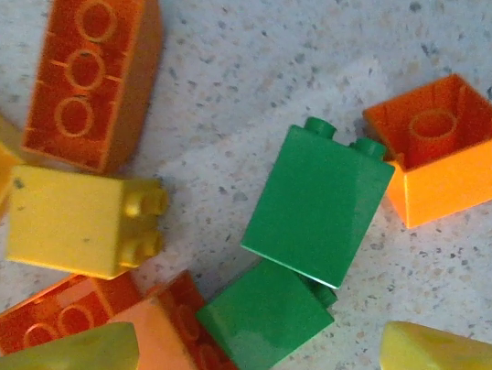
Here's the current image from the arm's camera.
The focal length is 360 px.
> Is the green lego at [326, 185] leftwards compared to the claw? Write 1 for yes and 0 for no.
0
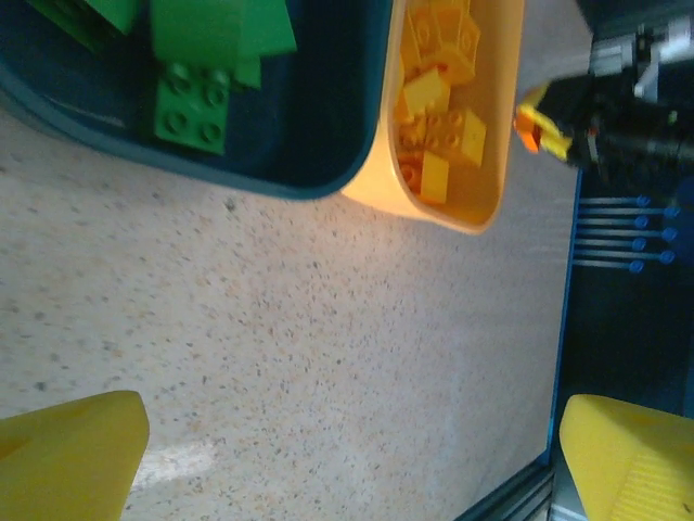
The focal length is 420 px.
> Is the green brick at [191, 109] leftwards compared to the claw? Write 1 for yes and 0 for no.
1
